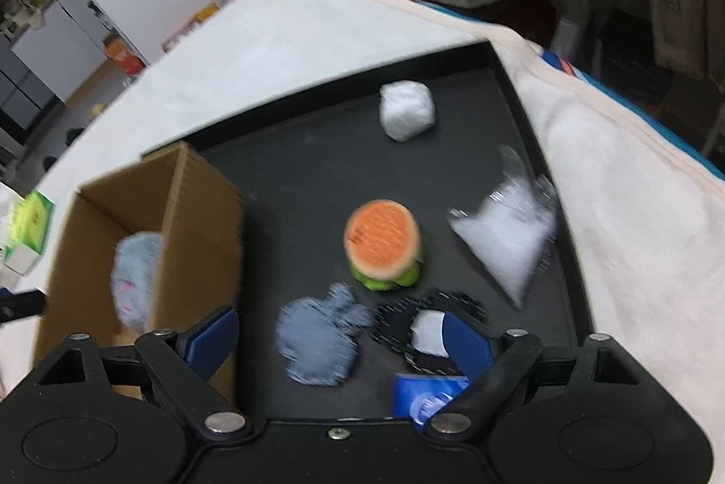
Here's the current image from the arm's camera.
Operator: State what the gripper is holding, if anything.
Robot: Nothing
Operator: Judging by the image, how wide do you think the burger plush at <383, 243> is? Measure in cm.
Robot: approximately 5.2 cm
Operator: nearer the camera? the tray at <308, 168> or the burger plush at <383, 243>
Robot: the burger plush
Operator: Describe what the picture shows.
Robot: An open gripper is above a black tray on a white cloth, with a burger-shaped toy, a fuzzy blue-grey plush, a white wad, a clear bag of white material and other small items in it, beside an open cardboard box with another fuzzy item inside.
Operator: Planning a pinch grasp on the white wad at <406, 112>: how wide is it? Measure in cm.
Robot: approximately 4.8 cm
